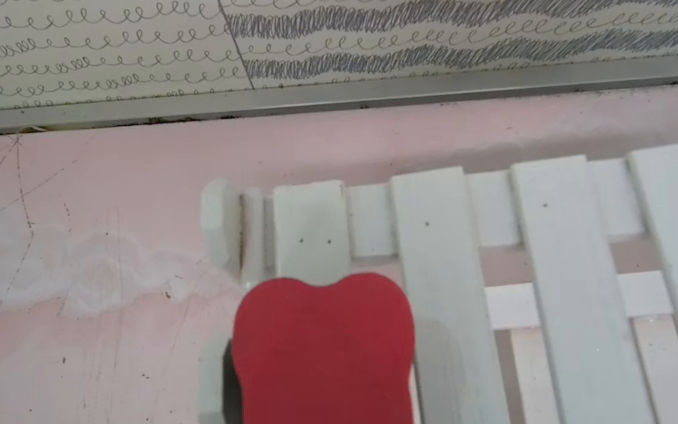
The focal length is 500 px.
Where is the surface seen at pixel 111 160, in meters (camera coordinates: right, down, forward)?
(-0.214, -0.045, 0.472)

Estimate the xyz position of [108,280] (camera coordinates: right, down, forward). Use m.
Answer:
(-0.199, 0.055, 0.432)

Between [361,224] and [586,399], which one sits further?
[361,224]

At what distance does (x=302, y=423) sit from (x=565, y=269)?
2.83 inches

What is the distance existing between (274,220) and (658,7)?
1.418 ft

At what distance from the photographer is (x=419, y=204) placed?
0.435 feet

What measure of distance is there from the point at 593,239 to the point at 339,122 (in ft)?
1.17

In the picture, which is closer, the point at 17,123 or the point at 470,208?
the point at 470,208

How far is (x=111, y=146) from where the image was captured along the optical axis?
47.7cm

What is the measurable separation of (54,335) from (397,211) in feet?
1.29

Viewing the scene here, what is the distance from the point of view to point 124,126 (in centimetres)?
48.5

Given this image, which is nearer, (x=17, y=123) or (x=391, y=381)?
(x=391, y=381)

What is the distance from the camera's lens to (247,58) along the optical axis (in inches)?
18.23

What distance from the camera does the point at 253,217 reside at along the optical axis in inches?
5.25

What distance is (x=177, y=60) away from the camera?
46.4 cm

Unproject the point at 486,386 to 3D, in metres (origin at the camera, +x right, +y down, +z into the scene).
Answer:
(0.034, 0.037, 0.116)

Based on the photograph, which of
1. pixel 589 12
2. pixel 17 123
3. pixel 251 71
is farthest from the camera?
pixel 17 123

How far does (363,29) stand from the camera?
435mm

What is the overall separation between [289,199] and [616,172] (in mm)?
87

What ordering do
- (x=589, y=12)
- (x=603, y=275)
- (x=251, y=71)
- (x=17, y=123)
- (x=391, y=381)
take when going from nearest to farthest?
(x=391, y=381), (x=603, y=275), (x=589, y=12), (x=251, y=71), (x=17, y=123)

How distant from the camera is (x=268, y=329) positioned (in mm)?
103

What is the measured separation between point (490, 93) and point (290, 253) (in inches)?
15.71

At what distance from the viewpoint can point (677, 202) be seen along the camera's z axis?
127 mm
